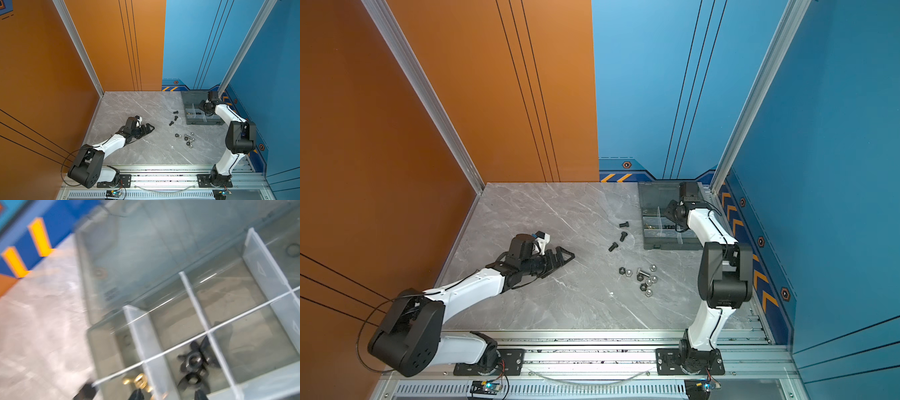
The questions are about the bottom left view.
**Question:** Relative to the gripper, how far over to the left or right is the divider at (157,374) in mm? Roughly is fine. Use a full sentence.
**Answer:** To line the gripper up with the divider at (157,374), it needs to move 10 millimeters left.

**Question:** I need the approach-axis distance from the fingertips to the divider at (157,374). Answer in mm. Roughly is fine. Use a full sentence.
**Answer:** In the gripper's forward direction, the gap from the tips to the divider at (157,374) measures 60 millimeters.

